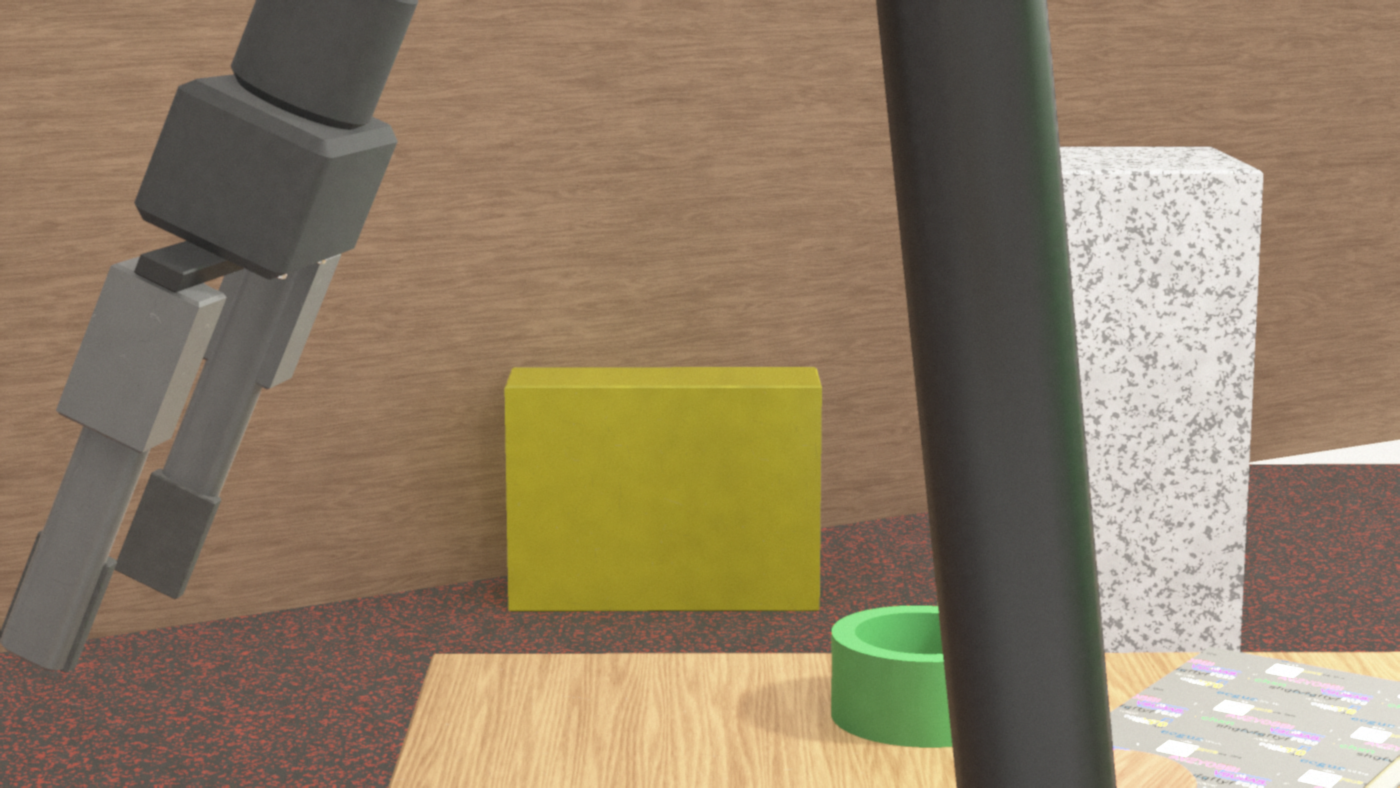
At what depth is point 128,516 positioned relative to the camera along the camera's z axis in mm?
4372

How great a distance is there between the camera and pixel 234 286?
2.358ft

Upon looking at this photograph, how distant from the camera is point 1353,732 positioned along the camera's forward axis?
1.237 metres

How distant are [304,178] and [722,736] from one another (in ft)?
2.310

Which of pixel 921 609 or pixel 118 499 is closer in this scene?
pixel 118 499

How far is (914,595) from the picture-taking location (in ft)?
15.248

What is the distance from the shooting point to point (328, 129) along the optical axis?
649mm

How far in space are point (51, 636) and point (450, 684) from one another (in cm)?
72.2

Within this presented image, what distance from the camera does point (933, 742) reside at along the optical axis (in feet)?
4.152

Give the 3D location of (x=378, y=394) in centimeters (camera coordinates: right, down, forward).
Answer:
(-61.8, 0.1, 457.4)

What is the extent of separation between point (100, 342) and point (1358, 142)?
17.767 ft

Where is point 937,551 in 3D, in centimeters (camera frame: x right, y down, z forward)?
(6.6, 4.4, 65.8)

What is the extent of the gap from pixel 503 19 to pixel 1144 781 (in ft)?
12.424

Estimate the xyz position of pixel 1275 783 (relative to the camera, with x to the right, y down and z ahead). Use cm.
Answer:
(28.2, 19.1, 116.6)

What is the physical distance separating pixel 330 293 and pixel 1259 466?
2393mm

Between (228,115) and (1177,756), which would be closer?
(228,115)

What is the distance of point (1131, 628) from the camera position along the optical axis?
141.05 inches

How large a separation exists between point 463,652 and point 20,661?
0.788 m

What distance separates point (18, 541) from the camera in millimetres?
4279

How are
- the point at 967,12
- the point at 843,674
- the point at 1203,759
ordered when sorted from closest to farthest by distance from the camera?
the point at 967,12
the point at 1203,759
the point at 843,674

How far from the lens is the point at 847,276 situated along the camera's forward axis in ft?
16.600

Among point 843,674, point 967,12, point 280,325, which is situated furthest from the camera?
point 843,674
